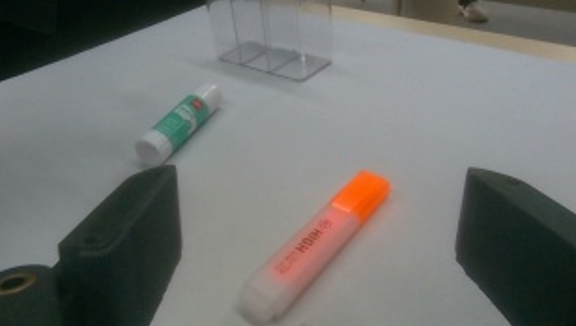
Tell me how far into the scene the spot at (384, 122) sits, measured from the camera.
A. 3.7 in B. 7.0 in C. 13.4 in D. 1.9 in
C. 13.4 in
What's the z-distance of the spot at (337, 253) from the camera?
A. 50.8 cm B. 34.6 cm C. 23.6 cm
C. 23.6 cm
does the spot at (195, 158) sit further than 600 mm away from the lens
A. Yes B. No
B. No
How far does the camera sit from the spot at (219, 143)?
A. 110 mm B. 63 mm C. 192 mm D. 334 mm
D. 334 mm
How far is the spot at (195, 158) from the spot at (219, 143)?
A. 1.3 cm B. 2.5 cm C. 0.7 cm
B. 2.5 cm
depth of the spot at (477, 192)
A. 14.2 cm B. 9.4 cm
B. 9.4 cm
